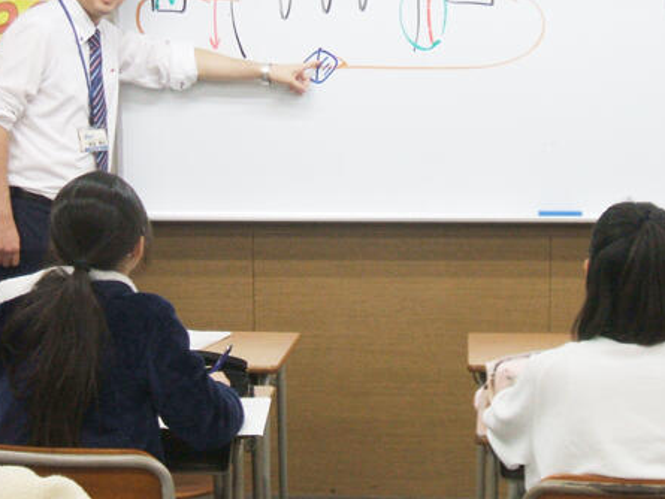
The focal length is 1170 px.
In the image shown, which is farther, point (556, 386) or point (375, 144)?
point (375, 144)

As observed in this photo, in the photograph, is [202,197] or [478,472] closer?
[478,472]

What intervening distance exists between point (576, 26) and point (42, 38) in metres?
1.65

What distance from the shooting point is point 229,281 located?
3.95 m

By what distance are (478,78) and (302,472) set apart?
1.46m

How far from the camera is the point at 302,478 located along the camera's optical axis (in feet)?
13.2

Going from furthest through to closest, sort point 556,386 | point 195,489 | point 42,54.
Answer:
point 42,54, point 195,489, point 556,386

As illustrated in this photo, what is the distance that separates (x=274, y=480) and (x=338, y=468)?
23 cm

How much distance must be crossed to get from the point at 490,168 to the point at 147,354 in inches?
72.7

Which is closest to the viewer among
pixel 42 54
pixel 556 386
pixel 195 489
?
pixel 556 386

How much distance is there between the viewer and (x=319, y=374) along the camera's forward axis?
3971 millimetres

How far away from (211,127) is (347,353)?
2.89ft

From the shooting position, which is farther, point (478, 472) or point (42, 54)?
point (42, 54)

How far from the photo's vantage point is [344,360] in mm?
3957

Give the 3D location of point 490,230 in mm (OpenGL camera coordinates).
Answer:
(518, 61, -3845)

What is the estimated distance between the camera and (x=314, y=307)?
3.94 metres

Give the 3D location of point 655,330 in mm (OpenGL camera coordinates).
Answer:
(587, -148, -2139)

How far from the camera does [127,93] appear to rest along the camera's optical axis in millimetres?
3839

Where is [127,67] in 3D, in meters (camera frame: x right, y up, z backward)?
(-0.66, 0.58, -3.75)

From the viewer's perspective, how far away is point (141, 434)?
2236 millimetres

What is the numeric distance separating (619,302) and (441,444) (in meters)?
1.91

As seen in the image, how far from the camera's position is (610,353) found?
2.13 m

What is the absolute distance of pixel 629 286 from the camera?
216 cm
